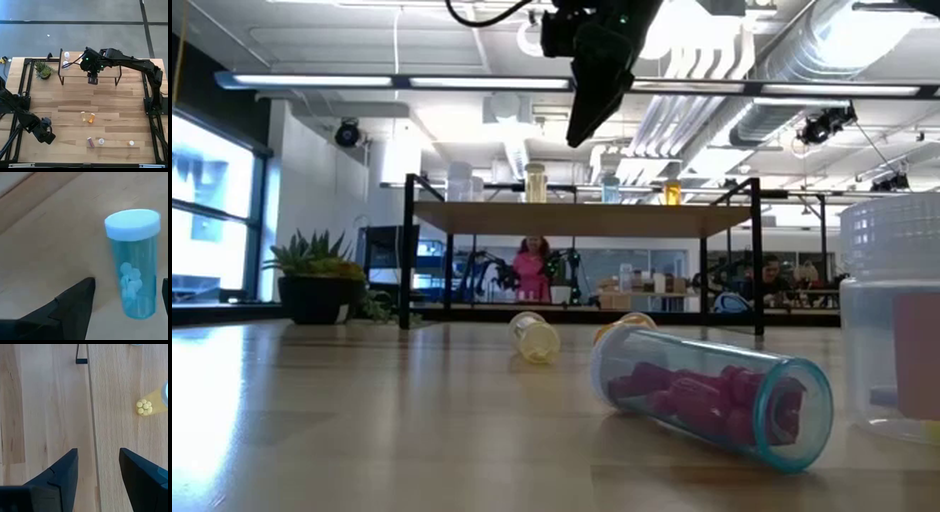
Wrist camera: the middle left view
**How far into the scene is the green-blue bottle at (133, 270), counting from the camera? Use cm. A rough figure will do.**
11 cm

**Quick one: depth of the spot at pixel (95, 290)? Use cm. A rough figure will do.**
13 cm

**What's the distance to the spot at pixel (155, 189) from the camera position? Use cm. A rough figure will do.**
10 cm

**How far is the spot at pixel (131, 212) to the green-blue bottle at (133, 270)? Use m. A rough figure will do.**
0.04 m

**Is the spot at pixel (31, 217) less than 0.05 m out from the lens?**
no

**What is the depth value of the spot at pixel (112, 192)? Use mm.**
98 mm

